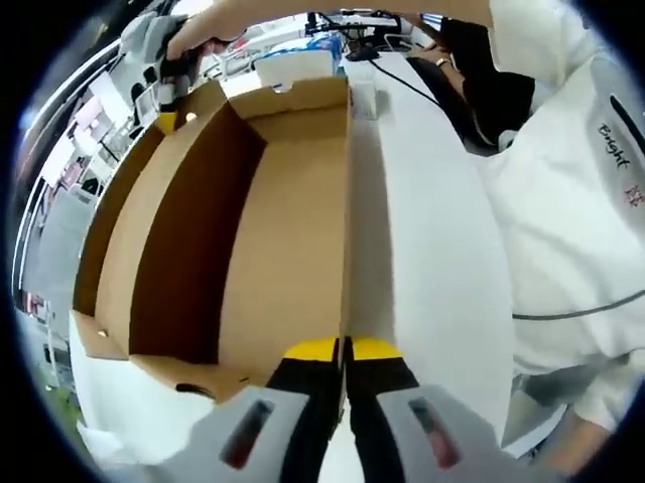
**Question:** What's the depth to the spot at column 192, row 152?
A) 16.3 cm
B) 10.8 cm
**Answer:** A

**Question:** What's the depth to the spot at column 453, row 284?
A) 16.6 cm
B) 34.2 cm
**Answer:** A

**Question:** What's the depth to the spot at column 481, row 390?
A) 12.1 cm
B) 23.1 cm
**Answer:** A

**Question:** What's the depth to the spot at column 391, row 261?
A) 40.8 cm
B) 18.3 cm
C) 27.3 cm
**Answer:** B

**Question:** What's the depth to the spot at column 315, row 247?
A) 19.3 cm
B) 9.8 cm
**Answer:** A

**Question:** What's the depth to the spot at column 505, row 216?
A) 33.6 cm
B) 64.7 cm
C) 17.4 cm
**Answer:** C

